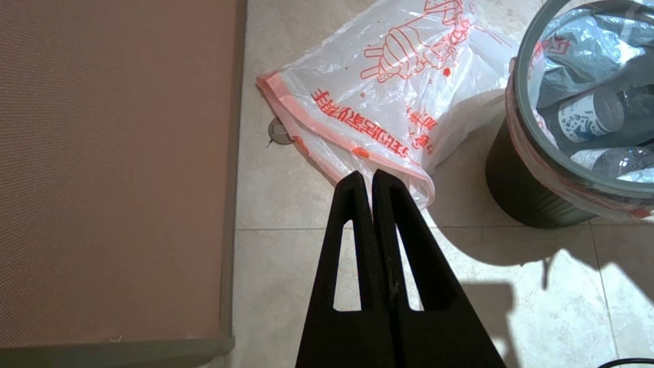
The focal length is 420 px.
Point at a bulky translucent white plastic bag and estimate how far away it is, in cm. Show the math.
Pixel: (380, 100)
Edge pixels: (314, 160), (501, 36)
Apparent span = √((501 - 314)² + (160 - 36)²) = 224 px
Actual span ≈ 40.9 cm
Distance from the camera = focal length · actual span / apparent span = 420 · 40.9 / 224 = 76.7 cm
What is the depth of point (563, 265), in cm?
68.7
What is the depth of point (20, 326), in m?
0.227
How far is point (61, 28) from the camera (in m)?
0.262
